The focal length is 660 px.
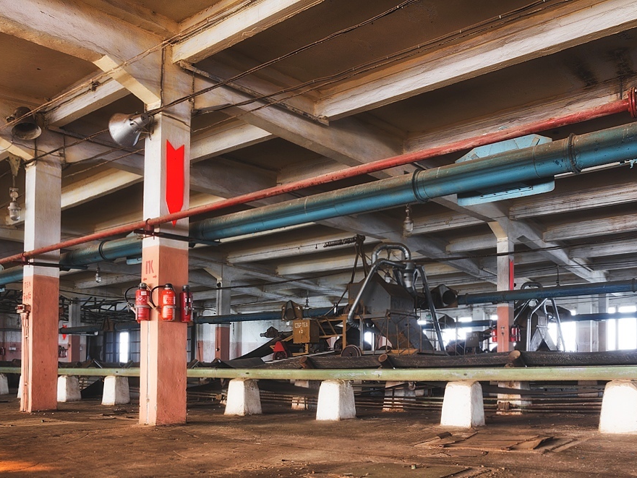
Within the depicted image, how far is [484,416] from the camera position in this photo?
25.7 feet

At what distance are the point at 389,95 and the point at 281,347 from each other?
312 inches

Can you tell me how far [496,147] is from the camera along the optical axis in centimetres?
861

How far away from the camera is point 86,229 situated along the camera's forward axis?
1866 cm

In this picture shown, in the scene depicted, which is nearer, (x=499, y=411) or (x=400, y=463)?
(x=400, y=463)

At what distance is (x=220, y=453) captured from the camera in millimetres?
5899

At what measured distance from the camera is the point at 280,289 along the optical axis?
93.8 ft

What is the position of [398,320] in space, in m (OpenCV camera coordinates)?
(1.52, 1.56, 12.55)

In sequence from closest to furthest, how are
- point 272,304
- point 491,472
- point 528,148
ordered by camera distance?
point 491,472 < point 528,148 < point 272,304

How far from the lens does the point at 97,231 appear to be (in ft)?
60.8

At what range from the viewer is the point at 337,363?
931cm

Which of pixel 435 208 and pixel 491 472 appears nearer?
pixel 491 472

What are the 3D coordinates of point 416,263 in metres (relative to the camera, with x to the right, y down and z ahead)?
(2.12, 0.53, 14.33)

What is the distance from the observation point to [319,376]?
890 centimetres

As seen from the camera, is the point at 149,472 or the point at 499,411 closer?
the point at 149,472

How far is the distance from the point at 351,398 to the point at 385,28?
196 inches

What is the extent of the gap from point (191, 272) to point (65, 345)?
51.8 feet

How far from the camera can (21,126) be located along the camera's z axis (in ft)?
35.5

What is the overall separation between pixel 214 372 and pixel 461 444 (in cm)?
517

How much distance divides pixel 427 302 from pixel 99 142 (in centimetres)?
714

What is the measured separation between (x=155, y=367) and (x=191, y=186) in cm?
531

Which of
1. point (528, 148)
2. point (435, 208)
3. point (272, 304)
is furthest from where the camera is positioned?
point (272, 304)

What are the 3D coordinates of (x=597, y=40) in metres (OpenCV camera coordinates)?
(3.76, -2.67, 8.88)
